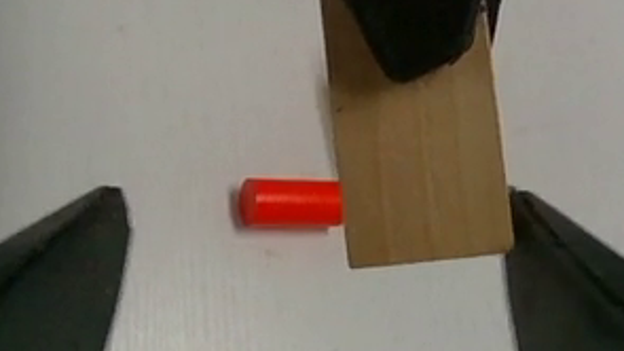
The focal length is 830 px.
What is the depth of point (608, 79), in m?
0.595
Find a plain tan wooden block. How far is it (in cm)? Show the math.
Pixel: (415, 153)
Edge pixels: (331, 117), (495, 99)
Apparent span = sqrt((495 - 331)^2 + (117 - 99)^2) = 165 px
True span ≈ 2.4 cm
Depth = focal length * true span / apparent span = 830 * 2.4 / 165 = 12.1 cm
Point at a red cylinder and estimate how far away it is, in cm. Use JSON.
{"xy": [288, 201], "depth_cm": 41.3}
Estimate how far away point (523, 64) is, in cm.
56.3
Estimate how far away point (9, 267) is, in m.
0.103
